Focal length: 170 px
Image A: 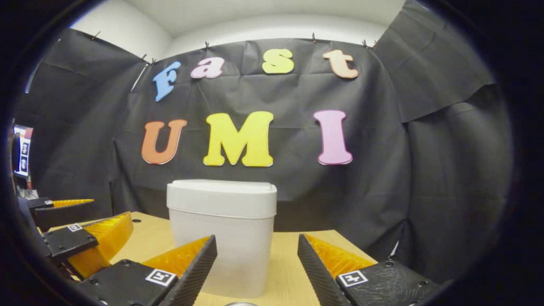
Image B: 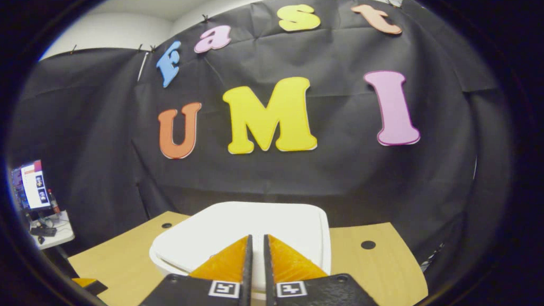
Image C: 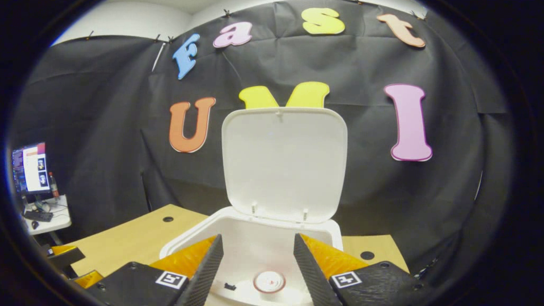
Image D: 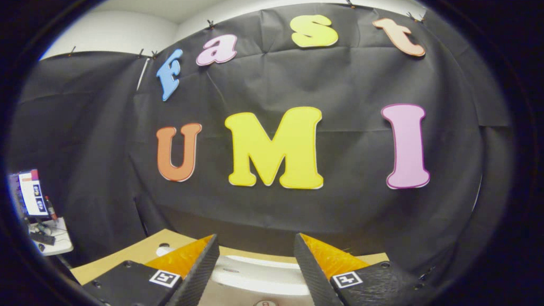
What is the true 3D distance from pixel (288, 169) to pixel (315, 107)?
24.8 centimetres
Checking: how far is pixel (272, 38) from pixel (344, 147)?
58.2 centimetres
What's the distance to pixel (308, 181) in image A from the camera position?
73.0 centimetres
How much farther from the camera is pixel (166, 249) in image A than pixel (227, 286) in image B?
35.2 centimetres
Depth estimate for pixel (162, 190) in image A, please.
76.1 centimetres
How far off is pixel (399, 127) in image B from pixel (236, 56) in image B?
72.0 centimetres
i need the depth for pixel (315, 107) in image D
52.2 centimetres
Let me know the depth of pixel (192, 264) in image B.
11.3 centimetres
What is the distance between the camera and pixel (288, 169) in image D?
54.9 centimetres
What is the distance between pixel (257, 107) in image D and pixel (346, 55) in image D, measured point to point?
41.5 centimetres
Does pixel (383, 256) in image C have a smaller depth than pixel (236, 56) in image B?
yes
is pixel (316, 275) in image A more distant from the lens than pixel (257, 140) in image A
no
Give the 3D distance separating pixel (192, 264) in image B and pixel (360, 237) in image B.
59.1 centimetres
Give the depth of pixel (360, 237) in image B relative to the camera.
48.4 centimetres
